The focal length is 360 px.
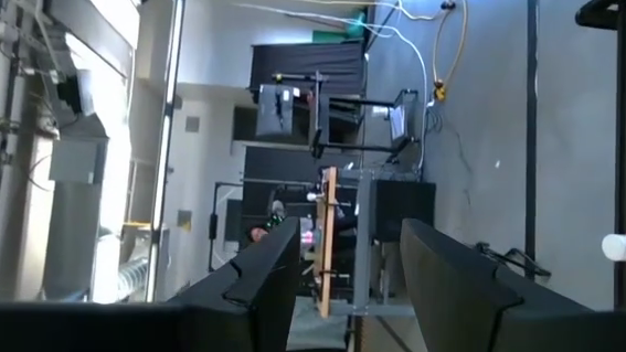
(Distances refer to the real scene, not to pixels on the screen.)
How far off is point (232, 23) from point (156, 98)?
1.67 metres

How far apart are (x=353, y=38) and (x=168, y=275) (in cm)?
406.7

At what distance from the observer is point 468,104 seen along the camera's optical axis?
2427mm

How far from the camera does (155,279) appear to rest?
11.354 feet

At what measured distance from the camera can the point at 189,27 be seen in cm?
467.6

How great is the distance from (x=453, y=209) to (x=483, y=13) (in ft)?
4.37

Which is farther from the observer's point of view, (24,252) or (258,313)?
(24,252)

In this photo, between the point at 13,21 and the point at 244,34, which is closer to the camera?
the point at 13,21

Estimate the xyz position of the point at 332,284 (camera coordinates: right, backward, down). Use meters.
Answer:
(0.176, -3.163, 0.954)

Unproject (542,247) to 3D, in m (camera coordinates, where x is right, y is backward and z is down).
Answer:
(1.095, -1.681, 0.342)

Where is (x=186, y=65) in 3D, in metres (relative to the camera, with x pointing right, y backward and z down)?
(-1.634, -4.583, -1.423)

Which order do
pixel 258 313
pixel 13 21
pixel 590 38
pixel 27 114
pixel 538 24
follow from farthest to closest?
pixel 27 114
pixel 13 21
pixel 538 24
pixel 590 38
pixel 258 313

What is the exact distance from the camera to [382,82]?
4345 millimetres

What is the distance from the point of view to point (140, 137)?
3.79 m

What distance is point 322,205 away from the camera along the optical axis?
3.08 metres

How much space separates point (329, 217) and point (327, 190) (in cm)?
23.0

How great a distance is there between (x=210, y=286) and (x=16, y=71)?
115.17 inches

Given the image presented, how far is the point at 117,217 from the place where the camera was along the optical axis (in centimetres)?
329.3

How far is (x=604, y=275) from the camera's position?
1.36 metres

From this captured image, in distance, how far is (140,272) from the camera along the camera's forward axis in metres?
3.47

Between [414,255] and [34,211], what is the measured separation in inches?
125.56

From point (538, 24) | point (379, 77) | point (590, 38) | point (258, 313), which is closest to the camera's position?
point (258, 313)

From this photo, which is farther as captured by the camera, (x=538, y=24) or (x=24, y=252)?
(x=24, y=252)
